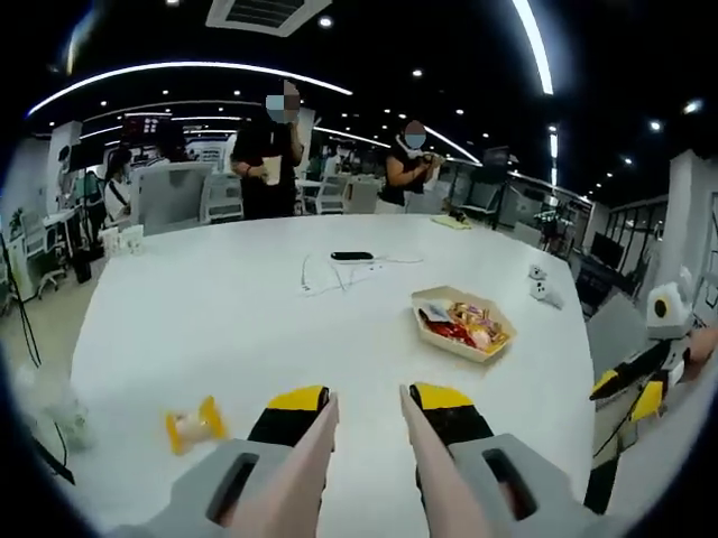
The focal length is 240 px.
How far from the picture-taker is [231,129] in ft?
13.58

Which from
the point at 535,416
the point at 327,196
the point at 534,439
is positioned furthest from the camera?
the point at 327,196

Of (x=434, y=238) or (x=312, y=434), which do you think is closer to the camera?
(x=312, y=434)

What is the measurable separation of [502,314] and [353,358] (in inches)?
12.15

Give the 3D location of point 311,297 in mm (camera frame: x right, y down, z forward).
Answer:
(-100, 42, 437)

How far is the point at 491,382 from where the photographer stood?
0.29m

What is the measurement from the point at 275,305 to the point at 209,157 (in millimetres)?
5562

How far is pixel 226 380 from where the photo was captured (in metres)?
0.23

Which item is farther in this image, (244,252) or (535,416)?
(244,252)

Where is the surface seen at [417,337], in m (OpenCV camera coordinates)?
(0.087, 0.103, 0.374)

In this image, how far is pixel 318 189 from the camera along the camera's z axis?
299.3 cm

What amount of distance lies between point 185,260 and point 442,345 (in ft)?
2.00

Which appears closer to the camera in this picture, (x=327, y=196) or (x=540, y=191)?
(x=327, y=196)

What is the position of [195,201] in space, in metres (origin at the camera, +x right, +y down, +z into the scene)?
(-0.841, -0.370, 0.922)

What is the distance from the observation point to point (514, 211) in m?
4.55

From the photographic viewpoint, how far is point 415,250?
2.707 ft

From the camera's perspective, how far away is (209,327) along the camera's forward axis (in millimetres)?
302

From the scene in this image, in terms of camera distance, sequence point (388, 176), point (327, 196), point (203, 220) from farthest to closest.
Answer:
point (327, 196)
point (388, 176)
point (203, 220)

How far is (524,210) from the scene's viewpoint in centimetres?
439.3

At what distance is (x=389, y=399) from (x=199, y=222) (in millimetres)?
1246

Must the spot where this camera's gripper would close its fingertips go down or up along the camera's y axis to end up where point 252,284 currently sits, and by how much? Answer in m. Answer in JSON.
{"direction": "up", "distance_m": 0.033}

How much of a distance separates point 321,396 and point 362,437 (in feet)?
0.52

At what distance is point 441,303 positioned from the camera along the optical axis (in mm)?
477

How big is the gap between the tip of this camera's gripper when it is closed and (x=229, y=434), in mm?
178

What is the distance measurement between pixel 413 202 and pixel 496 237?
0.66m

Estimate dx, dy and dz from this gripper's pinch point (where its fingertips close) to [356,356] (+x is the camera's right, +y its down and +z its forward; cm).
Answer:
(-0.9, 6.2, 19.0)

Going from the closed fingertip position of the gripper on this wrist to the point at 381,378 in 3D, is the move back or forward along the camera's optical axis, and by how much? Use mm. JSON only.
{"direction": "forward", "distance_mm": 160}
